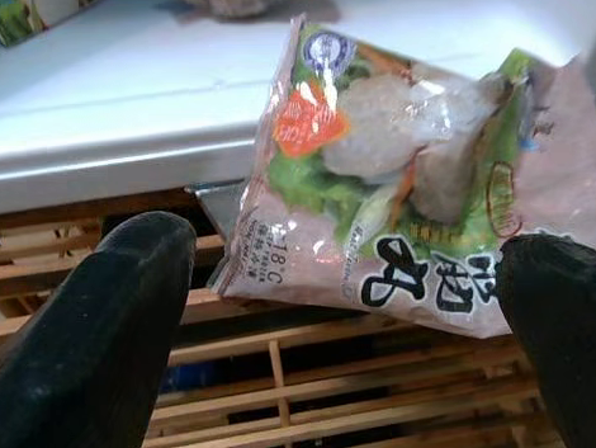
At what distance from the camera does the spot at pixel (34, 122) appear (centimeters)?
About 24.6 cm
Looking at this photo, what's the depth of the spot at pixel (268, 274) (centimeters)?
About 20.0 cm
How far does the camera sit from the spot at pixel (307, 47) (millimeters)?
About 215 mm
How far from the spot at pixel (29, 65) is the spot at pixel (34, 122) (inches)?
About 2.1 in
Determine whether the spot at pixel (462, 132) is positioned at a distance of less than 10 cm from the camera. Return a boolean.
False
